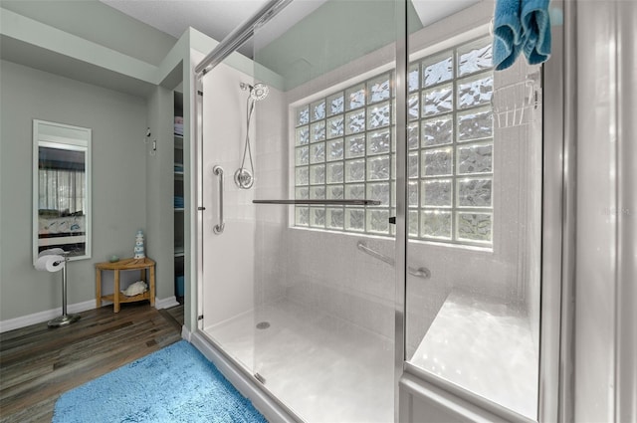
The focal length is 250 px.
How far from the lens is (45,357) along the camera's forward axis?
166 cm

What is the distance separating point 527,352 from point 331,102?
144 cm

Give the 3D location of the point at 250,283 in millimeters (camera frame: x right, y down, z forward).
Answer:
(-564, 593, 2033)

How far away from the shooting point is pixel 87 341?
6.06 ft

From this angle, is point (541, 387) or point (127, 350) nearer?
point (541, 387)

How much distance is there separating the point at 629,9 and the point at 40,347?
313 cm

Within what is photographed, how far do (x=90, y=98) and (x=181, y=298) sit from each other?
2176 millimetres

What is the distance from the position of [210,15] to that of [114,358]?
9.93ft

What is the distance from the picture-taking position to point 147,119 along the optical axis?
8.90ft

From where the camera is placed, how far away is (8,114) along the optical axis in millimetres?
1996

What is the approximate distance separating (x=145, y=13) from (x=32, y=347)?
9.86ft

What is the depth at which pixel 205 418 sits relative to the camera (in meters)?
1.20

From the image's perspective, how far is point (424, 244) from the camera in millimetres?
1197

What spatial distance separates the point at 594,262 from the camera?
0.47 meters

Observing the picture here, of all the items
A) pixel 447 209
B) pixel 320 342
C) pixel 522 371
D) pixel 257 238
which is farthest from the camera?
pixel 257 238

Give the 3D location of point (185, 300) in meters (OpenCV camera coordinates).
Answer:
(-1.03, 0.69, 1.90)

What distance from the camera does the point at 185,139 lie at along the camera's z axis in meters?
1.89

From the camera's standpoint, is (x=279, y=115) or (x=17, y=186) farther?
(x=17, y=186)

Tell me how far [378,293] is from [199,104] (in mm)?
1845

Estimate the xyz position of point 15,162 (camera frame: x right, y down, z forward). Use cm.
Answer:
(-249, -40, 202)

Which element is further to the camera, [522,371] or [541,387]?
[522,371]

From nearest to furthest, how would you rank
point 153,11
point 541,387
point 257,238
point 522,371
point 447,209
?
1. point 541,387
2. point 522,371
3. point 447,209
4. point 257,238
5. point 153,11

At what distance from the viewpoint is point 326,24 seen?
5.45 ft
